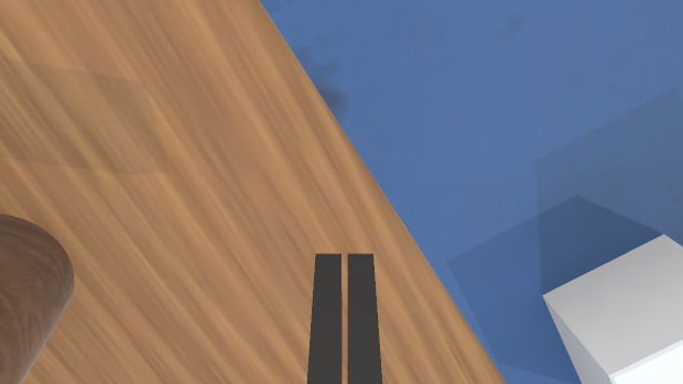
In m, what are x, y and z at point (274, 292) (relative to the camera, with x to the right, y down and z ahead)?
(-0.018, 0.027, 0.164)

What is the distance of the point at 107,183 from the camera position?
0.487 ft

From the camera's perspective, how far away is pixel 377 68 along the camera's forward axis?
0.144 metres

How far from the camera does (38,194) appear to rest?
0.147 metres

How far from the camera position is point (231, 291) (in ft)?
0.532

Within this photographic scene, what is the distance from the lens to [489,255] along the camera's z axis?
0.165m

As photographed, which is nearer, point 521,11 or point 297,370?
point 521,11

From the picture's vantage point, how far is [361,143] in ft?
0.491

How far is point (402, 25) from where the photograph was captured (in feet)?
0.462

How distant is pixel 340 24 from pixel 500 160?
0.053 meters

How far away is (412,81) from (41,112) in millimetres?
86

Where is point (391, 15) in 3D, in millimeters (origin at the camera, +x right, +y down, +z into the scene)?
(11, -40, 140)

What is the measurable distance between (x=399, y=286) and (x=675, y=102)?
0.085 meters

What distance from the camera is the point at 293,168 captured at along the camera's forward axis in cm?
15.2

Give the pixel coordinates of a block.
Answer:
[633,320]

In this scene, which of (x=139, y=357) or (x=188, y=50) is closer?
(x=188, y=50)

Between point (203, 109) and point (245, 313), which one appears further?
point (245, 313)
